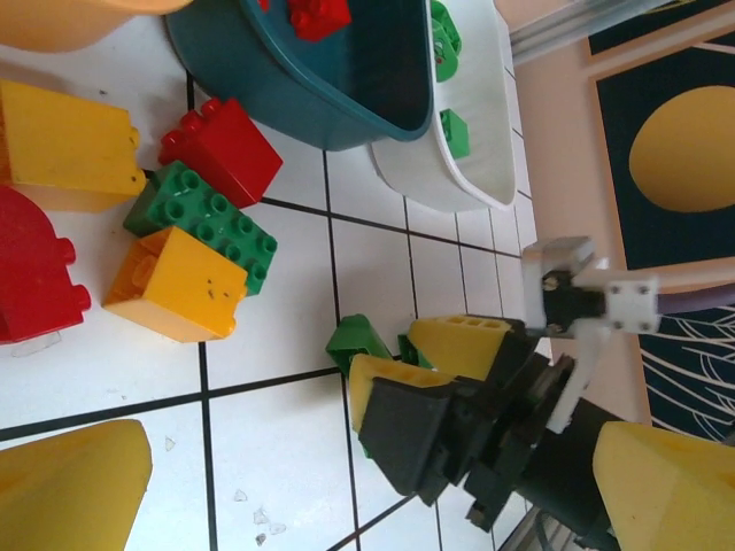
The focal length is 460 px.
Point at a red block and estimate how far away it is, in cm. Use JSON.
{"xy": [221, 142], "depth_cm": 19.6}
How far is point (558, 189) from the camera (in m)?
0.733
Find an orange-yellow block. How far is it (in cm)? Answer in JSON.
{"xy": [173, 285], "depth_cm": 16.9}
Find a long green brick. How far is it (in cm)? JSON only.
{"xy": [201, 224], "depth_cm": 19.2}
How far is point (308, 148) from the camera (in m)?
0.291
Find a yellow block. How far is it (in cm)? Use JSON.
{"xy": [64, 142], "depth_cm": 14.5}
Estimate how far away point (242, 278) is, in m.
0.196
